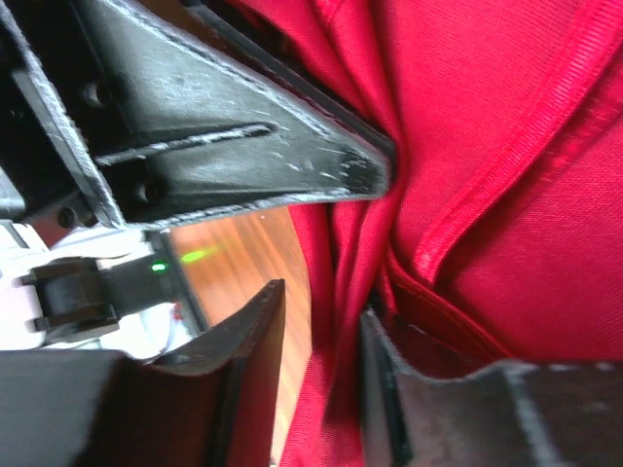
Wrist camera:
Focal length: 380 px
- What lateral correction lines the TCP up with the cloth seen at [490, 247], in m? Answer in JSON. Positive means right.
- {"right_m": 0.044}
